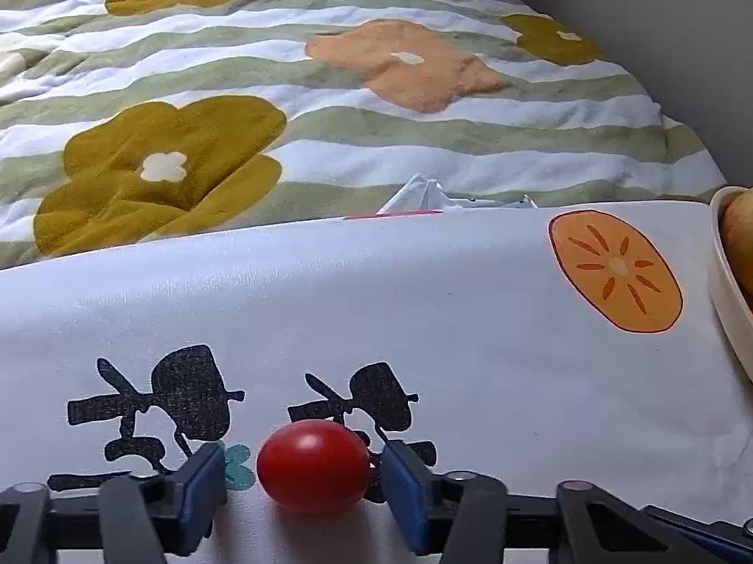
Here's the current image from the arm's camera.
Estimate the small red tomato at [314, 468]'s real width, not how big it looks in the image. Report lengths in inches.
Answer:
I'd put it at 1.3 in.
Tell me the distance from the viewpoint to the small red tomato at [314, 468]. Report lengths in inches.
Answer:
I'd say 5.6 in.
